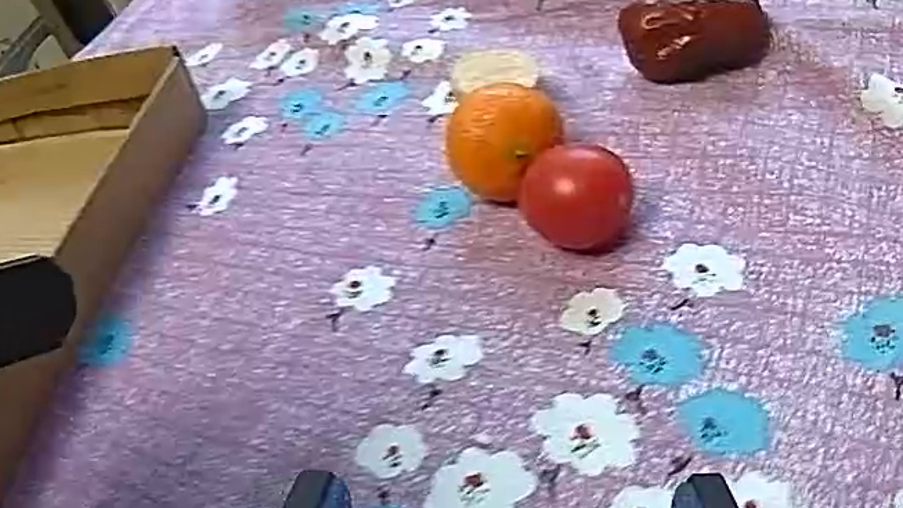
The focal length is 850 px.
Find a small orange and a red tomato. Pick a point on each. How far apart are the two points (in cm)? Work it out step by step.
Small orange: at (501, 123), depth ≈ 24.9 cm
Red tomato: at (578, 191), depth ≈ 23.0 cm
Gap across the image ≈ 3.0 cm
Depth gap = 24.9 − 23.0 = 1.9 cm
Straight-line distance = √(gap across the image² + depth gap²) = √(3.0² + 1.9²) = 3.6 cm
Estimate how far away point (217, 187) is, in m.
0.325
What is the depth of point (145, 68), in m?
0.348
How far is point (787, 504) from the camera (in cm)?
17.5
